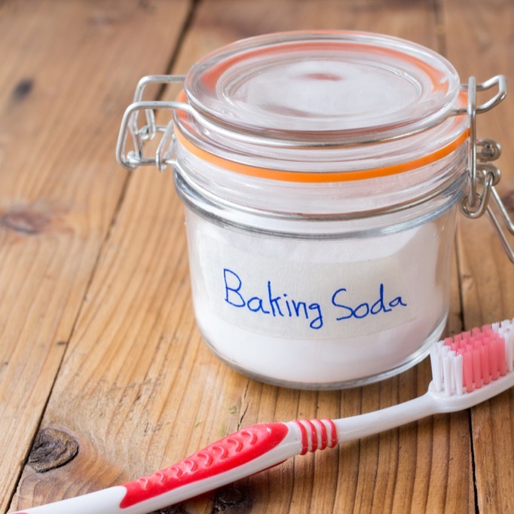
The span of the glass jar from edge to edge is 10 cm.
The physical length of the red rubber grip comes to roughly 5 cm.
